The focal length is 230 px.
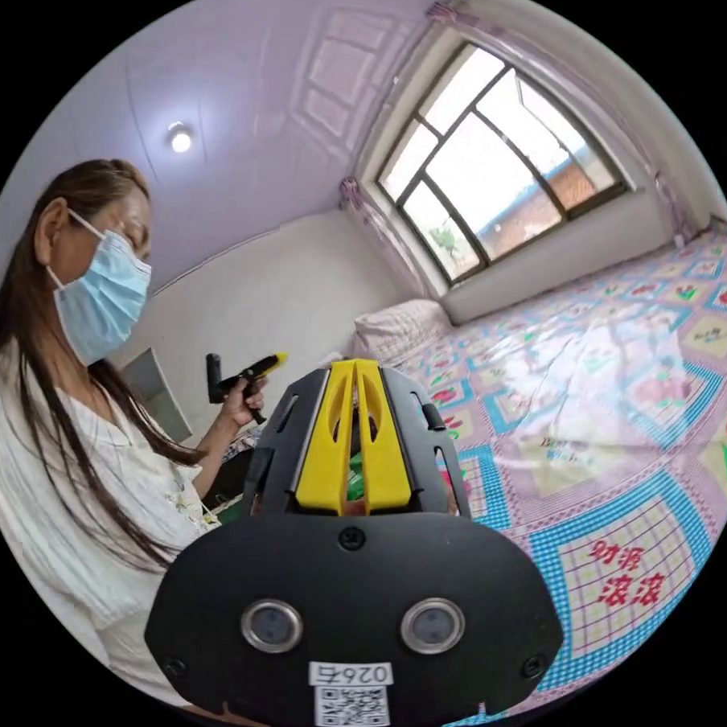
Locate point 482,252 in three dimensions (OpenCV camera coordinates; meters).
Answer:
(1.156, -1.075, 1.868)

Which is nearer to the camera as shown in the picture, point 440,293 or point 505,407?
point 505,407

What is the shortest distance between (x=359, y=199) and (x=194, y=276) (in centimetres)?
227.5

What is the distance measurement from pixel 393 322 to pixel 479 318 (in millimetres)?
847

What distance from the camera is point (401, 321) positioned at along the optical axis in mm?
2164

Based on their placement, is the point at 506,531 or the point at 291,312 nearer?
the point at 506,531

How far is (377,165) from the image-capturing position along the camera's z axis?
2125 millimetres

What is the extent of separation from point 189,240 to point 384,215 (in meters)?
2.29

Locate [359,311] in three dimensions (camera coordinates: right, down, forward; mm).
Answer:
(-44, -610, 2620)

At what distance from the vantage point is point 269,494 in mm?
58

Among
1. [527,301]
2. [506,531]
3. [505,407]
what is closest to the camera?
[506,531]

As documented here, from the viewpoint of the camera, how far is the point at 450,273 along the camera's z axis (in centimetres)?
236.6

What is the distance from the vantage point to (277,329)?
2.44 metres

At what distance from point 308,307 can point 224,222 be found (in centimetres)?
145.0

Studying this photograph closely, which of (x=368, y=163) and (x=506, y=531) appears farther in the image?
(x=368, y=163)

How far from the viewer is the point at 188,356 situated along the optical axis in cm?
215.4

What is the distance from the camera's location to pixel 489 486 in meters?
0.37

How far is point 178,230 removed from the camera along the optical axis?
165.9cm

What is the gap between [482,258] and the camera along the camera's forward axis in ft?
6.26

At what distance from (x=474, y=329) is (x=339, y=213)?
246.9 cm

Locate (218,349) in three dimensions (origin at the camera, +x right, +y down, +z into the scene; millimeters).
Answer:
(-1599, -161, 2196)

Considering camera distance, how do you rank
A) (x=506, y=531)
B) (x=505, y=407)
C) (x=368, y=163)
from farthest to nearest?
(x=368, y=163) → (x=505, y=407) → (x=506, y=531)

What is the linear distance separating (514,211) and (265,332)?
2.75m
